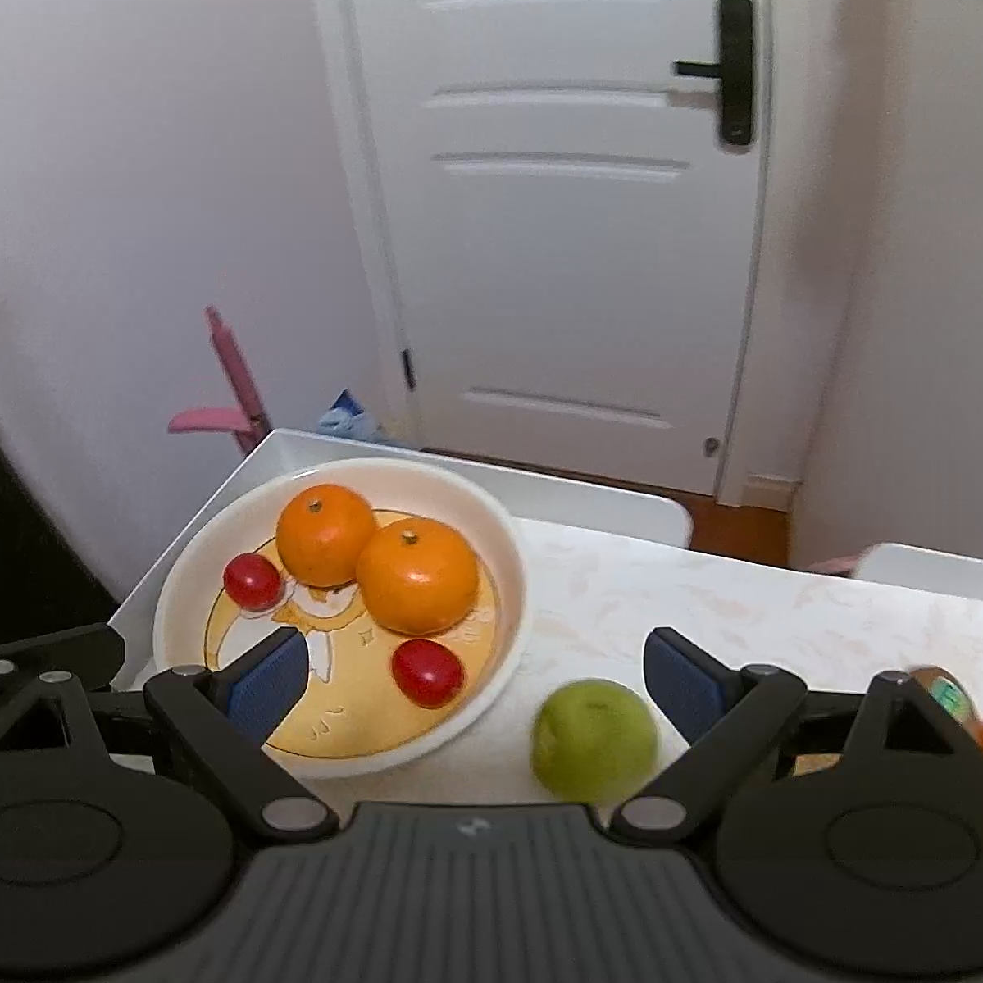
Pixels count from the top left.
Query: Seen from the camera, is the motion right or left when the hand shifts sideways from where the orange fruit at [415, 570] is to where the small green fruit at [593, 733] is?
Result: Right.
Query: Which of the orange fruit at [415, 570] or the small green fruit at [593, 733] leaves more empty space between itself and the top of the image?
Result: The small green fruit.
